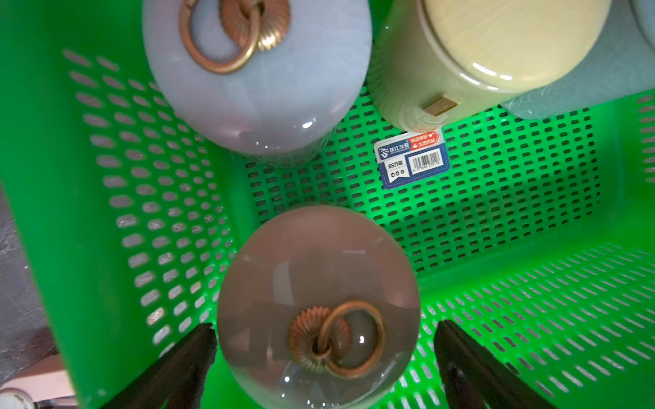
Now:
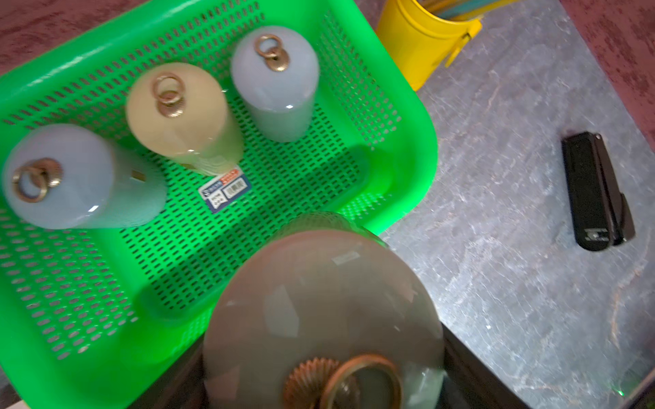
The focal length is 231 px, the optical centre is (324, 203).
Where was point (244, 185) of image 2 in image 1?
[439, 162]
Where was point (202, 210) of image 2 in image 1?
[370, 177]
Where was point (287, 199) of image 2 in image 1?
[491, 207]
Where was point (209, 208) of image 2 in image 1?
[381, 178]
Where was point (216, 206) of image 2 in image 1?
[392, 178]
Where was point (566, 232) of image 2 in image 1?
out of view
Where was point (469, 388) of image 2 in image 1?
on the gripper
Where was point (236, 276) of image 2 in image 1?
moved
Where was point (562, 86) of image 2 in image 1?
out of view
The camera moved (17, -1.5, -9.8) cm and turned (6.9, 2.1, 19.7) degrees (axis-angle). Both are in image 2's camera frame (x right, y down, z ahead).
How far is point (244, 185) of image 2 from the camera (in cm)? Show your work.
Match in image 1: (439, 162)
Lens distortion: small
With the camera's turn undone = (439, 162) rotated by (-6.9, -2.1, -19.7) degrees = (411, 157)
Shift in x = 411 - 244 = 167 px
Pixels from centre = 411 - 324 = 87 px
Depth = (focal length × move right - pixels from centre × move ahead) / shift = (231 × 17 - 87 × (-9.8)) / 167 = (3927 - (-852.6)) / 167 = 4779.6 / 167 = 28.6 cm
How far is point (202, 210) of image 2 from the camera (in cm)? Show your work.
Match in image 1: (370, 177)
Lens distortion: small
With the camera's turn undone = (370, 177) rotated by (-6.9, -2.1, -19.7) degrees = (354, 192)
Shift in x = 354 - 202 = 152 px
Pixels from centre = 354 - 324 = 30 px
Depth = (focal length × move right - pixels from centre × move ahead) / shift = (231 × 17 - 30 × (-9.8)) / 152 = (3927 - (-294)) / 152 = 4221 / 152 = 27.8 cm
